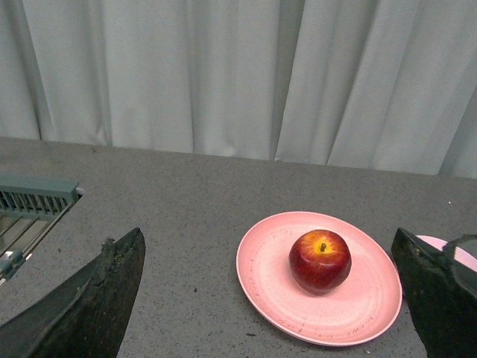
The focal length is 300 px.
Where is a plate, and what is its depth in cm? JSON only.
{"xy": [353, 313], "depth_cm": 38.7}
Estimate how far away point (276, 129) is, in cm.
69.5
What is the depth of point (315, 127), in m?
0.68
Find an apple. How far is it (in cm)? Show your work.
Pixel: (318, 256)
Opposite edges: (292, 274), (347, 247)
Apparent size = √((347 - 292)² + (274 - 247)²) = 61 px
True size ≈ 8.1 cm
Depth = focal length · true size / apparent size = 300 · 8.1 / 61 = 39.8 cm
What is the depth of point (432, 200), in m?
0.63
